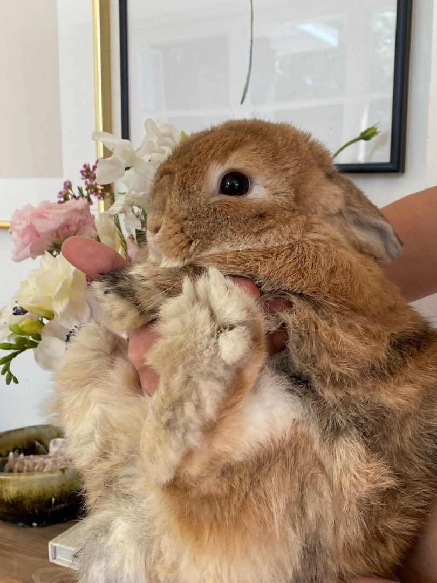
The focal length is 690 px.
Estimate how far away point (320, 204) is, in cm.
36.2
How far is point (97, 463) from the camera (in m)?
0.368
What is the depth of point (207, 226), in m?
0.342
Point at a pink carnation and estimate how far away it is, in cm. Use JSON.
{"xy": [49, 226], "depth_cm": 45.5}
